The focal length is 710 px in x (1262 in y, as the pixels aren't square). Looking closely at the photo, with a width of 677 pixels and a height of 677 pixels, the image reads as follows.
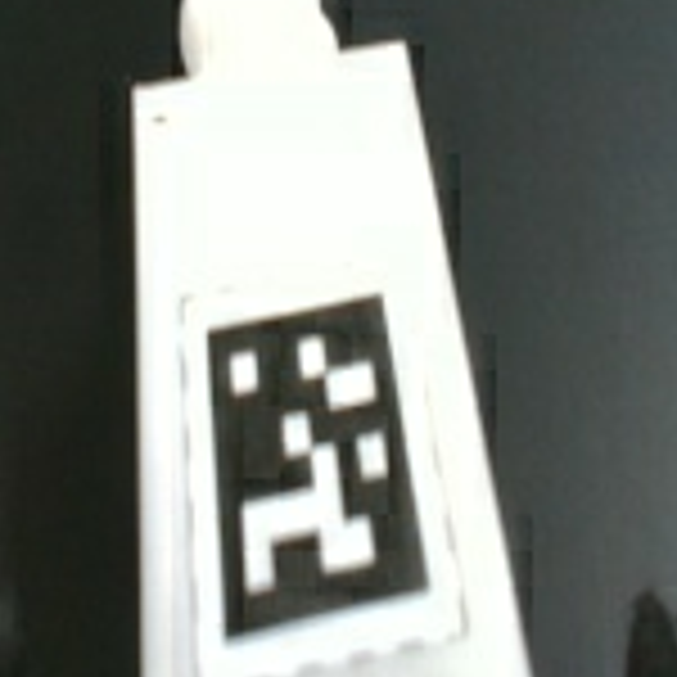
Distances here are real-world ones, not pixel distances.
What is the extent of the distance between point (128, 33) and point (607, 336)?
0.09m

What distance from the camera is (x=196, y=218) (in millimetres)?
83

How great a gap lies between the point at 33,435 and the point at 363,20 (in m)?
0.08

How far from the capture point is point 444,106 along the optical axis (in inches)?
5.39

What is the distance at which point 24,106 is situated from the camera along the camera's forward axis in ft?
0.43

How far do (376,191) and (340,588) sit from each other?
0.094ft

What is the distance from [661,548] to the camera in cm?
11.1

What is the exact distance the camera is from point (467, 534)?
73mm

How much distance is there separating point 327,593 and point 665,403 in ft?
0.24

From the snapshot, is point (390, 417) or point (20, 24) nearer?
point (390, 417)

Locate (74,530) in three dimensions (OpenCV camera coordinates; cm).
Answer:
(-4.0, 1.6, 10.6)

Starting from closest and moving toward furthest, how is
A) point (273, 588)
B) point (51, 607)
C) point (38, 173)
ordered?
point (273, 588)
point (51, 607)
point (38, 173)

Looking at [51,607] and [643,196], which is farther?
[643,196]

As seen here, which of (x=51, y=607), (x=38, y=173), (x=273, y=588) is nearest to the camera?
(x=273, y=588)

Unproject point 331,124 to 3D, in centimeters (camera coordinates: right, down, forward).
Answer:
(-0.1, -1.5, 8.9)

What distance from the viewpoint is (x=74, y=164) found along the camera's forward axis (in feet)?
0.42

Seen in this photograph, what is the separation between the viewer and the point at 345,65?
0.09 m

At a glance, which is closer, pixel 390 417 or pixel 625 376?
pixel 390 417

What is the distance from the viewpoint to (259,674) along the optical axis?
0.07 m

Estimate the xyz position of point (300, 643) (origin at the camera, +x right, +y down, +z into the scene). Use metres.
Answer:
(-0.004, 0.016, 0.068)

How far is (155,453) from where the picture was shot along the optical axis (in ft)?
0.24

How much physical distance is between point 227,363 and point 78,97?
73 mm
